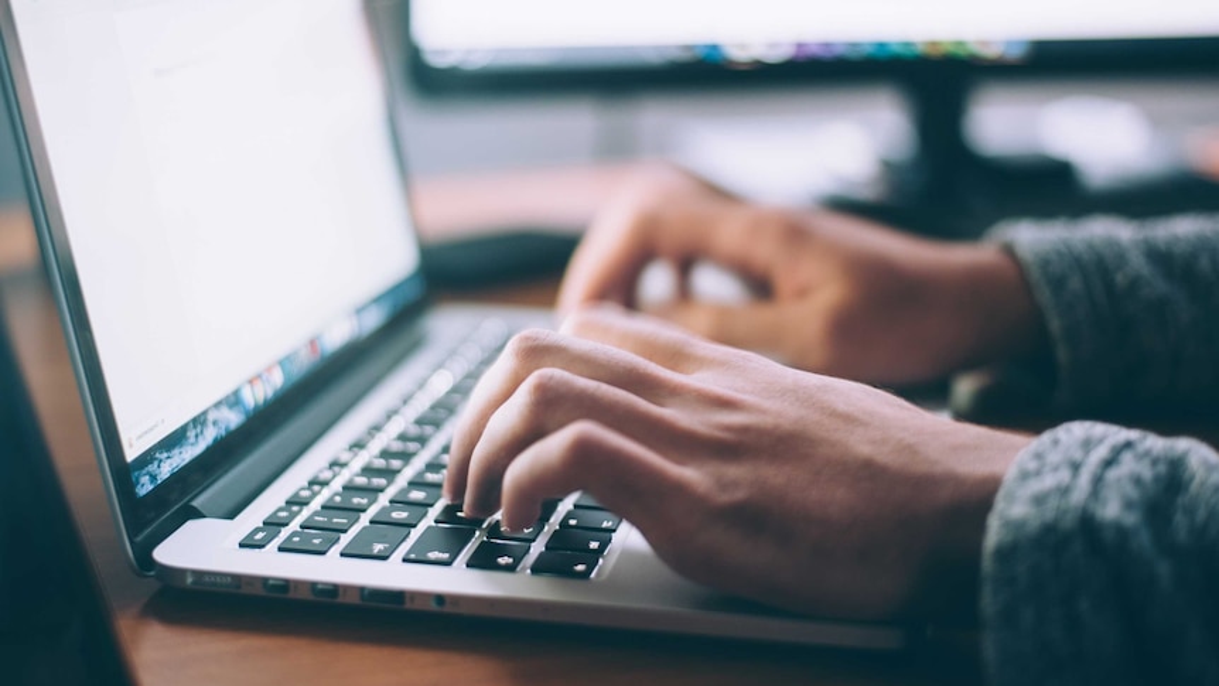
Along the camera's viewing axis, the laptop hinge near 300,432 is 55.6 cm out.
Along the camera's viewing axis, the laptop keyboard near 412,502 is 49.6 cm out.
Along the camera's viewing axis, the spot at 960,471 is 45.5 cm out.
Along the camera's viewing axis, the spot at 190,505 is 49.2 cm out.
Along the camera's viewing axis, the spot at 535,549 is 46.9 cm out.
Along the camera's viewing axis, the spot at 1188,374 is 59.3 cm out.
